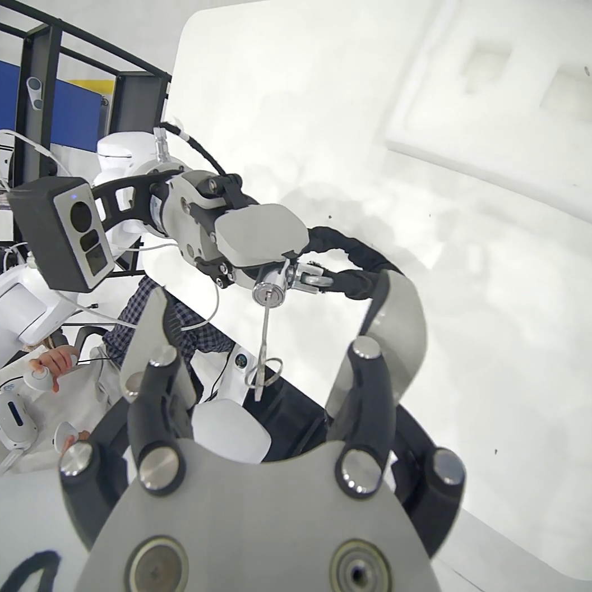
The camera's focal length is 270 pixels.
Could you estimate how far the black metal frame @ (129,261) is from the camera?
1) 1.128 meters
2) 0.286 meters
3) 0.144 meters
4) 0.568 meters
1
